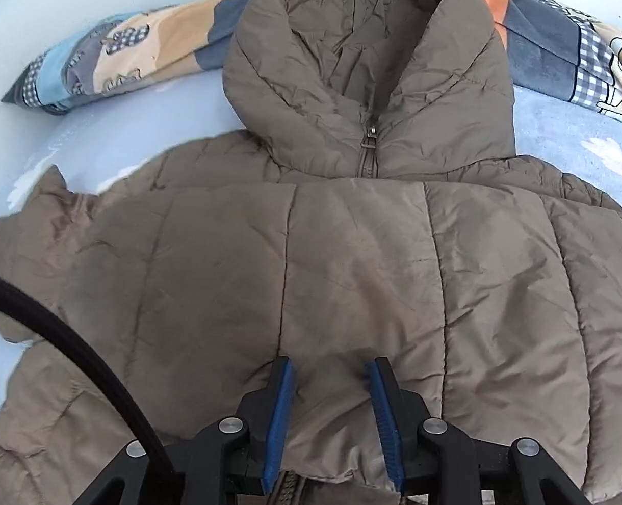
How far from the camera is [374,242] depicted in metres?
0.143

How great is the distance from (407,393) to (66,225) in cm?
29.4

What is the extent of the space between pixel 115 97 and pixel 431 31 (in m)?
0.646

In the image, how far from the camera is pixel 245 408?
0.260ft

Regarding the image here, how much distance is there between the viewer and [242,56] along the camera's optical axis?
24.5 cm

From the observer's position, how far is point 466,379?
0.333 feet

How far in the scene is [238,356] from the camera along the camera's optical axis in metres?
0.120

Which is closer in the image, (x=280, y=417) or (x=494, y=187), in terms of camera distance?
(x=280, y=417)

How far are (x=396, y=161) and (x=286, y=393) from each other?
16.8cm

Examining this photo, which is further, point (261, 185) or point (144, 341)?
point (261, 185)

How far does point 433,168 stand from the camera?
0.643 feet

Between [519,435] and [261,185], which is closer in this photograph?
[519,435]

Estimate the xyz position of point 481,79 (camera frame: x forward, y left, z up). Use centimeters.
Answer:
(19.2, -13.0, 14.0)

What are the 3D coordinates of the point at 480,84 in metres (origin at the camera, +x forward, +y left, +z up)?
(0.192, -0.127, 0.135)

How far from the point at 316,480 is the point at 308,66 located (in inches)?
11.18

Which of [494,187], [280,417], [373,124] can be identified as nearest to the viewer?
[280,417]

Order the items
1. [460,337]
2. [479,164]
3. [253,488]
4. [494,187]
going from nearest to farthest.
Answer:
[253,488] < [460,337] < [494,187] < [479,164]

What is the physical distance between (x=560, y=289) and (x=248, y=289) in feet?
0.480

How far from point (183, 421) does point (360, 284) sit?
0.311 ft

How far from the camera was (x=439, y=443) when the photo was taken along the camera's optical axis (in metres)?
0.059

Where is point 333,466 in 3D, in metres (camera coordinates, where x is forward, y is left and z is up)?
(0.094, -0.007, -0.077)

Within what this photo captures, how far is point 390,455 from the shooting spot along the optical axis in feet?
0.214

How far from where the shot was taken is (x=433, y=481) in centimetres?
5.2
